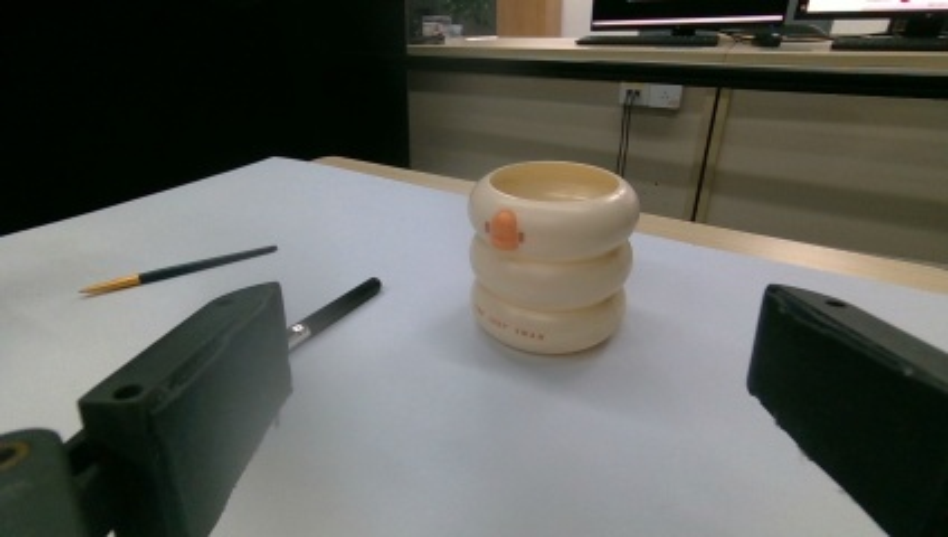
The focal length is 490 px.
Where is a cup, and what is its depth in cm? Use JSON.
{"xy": [551, 206], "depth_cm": 25.8}
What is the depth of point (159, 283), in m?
0.393
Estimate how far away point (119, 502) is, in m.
0.057
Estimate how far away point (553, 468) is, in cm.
22.6
